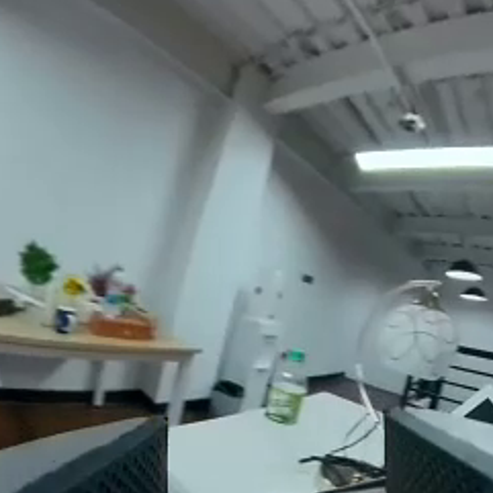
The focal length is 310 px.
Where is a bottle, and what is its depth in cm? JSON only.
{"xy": [287, 391], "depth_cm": 49.4}
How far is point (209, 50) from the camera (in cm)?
225.0
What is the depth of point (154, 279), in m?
2.334
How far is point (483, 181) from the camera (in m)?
3.064
